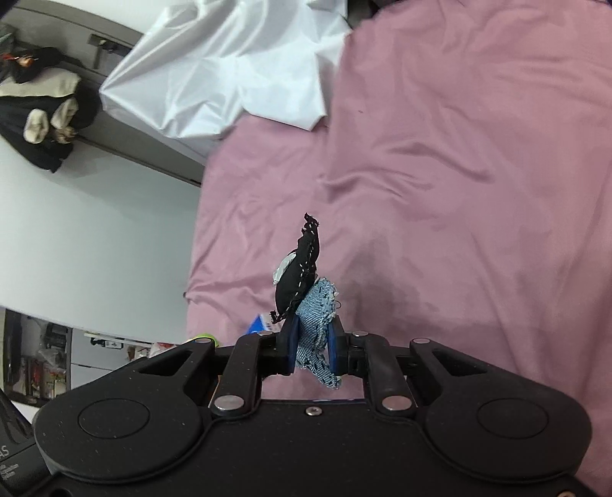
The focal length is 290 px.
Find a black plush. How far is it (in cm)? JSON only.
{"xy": [298, 278], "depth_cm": 14.5}
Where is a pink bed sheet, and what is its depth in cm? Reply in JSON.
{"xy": [455, 183], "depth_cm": 18.9}
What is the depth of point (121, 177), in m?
1.231
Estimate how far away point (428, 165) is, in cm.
21.0
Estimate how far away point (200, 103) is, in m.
0.530
